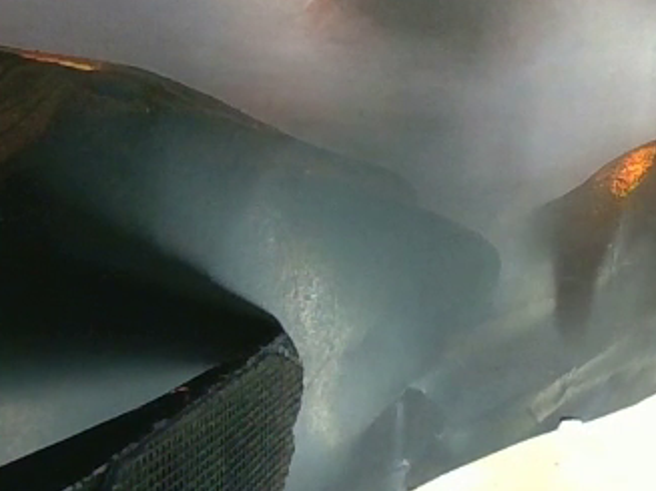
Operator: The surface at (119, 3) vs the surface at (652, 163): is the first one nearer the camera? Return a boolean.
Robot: True
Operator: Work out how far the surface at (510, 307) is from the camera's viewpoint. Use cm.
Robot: 18.2 cm
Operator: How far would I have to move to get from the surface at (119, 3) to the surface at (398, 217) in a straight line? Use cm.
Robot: 5.9 cm
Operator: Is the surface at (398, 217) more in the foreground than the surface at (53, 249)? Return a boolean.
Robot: False
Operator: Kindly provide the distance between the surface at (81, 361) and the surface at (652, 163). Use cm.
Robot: 11.6 cm
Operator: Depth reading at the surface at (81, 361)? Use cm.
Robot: 13.9 cm
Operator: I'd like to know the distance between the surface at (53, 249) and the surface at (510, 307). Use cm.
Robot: 9.3 cm
